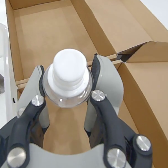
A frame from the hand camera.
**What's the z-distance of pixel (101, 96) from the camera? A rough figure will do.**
Roughly 9cm.

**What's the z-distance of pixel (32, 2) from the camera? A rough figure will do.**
Roughly 40cm.

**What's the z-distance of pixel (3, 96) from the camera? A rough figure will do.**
Roughly 30cm.

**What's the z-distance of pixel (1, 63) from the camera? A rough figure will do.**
Roughly 32cm.

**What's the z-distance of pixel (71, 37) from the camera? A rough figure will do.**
Roughly 37cm.

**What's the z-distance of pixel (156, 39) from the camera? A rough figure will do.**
Roughly 42cm.

